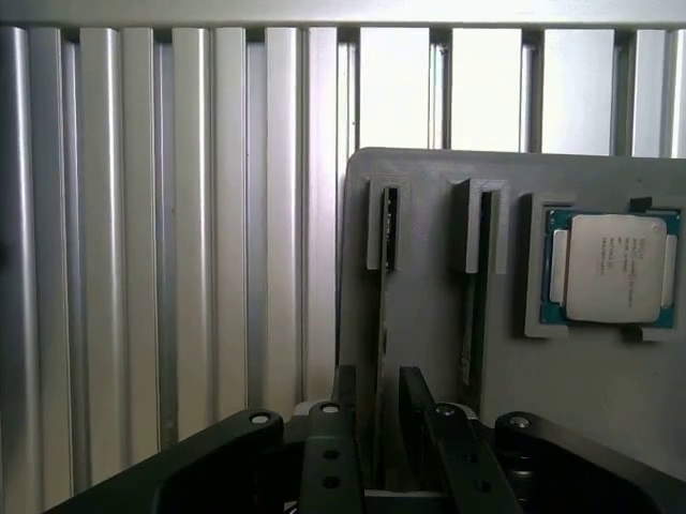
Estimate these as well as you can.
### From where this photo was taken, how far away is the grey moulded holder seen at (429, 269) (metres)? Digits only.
0.181

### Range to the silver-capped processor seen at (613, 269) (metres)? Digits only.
0.165

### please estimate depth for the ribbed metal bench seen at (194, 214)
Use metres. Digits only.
0.191

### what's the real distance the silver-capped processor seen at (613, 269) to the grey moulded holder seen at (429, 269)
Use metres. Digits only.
0.072

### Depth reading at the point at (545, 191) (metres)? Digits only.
0.178

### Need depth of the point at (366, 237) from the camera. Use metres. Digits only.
0.184

